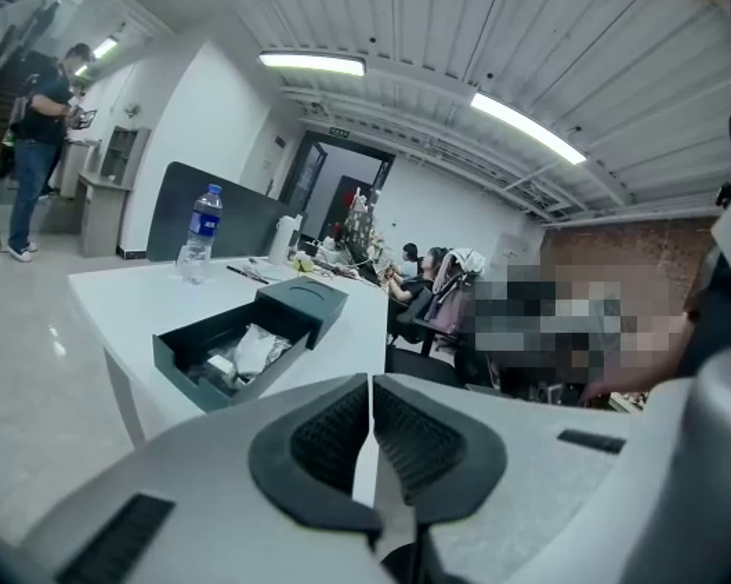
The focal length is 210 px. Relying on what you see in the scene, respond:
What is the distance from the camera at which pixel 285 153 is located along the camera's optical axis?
338.3cm

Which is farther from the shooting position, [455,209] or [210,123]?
[455,209]

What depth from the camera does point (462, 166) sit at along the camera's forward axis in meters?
2.916

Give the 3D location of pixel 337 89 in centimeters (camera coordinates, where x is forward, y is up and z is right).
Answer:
(222.6, 292.3, -42.1)

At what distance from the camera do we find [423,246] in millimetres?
3544

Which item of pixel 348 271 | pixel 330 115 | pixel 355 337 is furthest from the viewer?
pixel 330 115

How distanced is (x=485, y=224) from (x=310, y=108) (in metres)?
3.867

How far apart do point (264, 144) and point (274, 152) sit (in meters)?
0.326

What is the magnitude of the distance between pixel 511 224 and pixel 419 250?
1.843 meters

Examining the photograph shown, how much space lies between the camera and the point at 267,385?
10.23 inches

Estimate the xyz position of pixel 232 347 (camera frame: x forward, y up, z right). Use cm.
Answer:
(30.9, -9.3, -21.7)

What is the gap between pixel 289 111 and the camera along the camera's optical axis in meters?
2.795

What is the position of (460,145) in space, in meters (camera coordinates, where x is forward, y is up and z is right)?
(2.327, 2.010, 1.316)

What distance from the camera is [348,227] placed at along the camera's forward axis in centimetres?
151.2

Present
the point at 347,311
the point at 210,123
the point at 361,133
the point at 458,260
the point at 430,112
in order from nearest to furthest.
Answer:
the point at 347,311 < the point at 458,260 < the point at 210,123 < the point at 430,112 < the point at 361,133

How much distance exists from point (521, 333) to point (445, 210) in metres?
3.763

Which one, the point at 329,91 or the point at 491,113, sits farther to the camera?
the point at 329,91

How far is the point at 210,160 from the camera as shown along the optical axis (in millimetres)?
1982

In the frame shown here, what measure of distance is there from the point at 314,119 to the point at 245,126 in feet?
4.869

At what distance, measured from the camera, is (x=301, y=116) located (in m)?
3.133

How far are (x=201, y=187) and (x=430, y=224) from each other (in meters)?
3.582

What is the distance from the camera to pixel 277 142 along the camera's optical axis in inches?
118.66

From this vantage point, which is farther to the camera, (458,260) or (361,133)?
(361,133)
